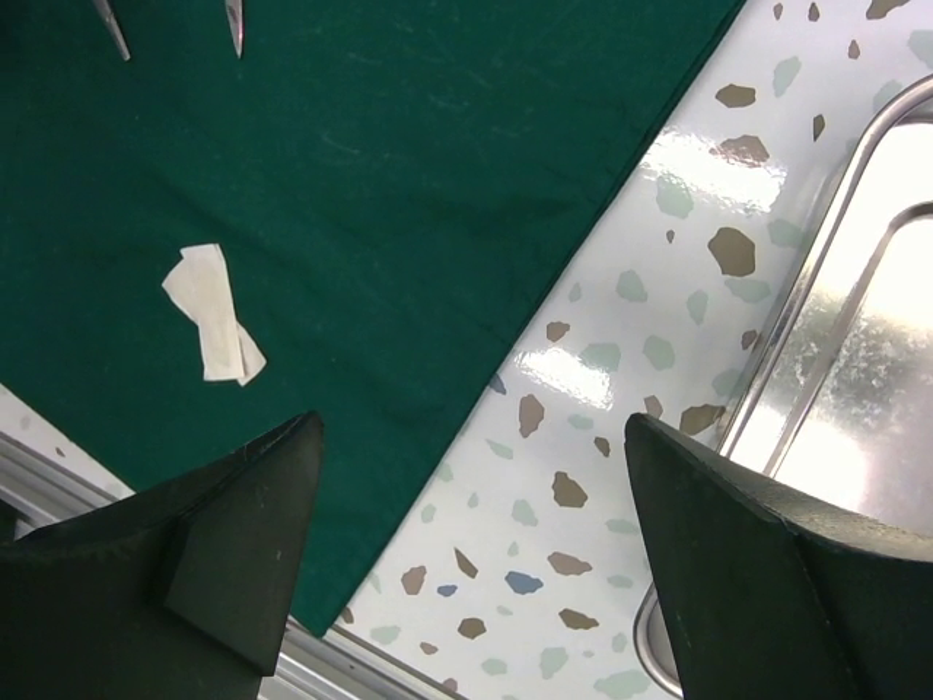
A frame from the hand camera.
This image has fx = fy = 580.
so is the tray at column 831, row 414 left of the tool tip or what No.
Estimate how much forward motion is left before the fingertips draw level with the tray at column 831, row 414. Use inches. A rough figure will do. 2 in.
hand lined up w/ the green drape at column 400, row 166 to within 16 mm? No.
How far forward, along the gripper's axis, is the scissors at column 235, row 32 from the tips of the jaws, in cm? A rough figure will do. 20 cm.
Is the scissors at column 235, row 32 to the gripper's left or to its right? Left.
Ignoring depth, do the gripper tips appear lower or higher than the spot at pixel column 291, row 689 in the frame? Higher.
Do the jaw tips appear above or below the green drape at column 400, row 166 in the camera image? Below.
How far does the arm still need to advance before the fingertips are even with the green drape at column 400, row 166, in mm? 145 mm.
